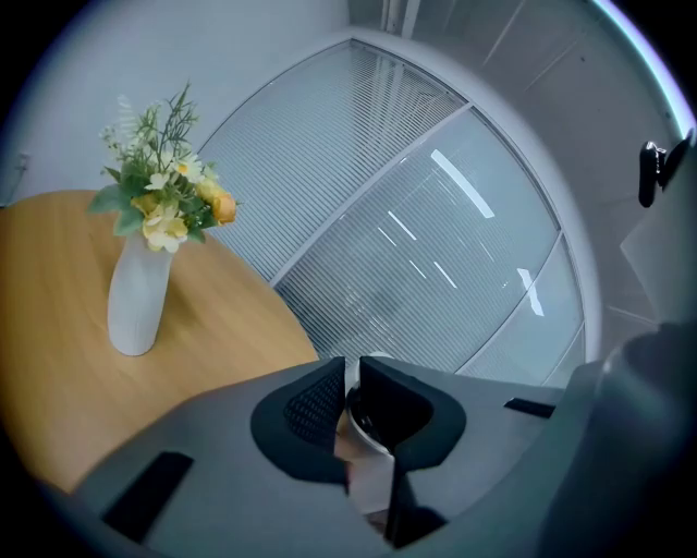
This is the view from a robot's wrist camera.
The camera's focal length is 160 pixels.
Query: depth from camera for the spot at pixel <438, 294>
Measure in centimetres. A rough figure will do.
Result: approx. 76 centimetres
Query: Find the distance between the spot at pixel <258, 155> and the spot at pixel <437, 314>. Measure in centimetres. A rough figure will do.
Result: approx. 125 centimetres
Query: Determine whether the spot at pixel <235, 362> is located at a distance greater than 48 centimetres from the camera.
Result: no
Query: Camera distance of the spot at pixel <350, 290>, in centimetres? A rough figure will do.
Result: approx. 77 centimetres
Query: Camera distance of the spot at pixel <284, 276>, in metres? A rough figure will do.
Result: approx. 0.76 metres
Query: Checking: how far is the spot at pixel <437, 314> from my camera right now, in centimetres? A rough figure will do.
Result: approx. 77 centimetres
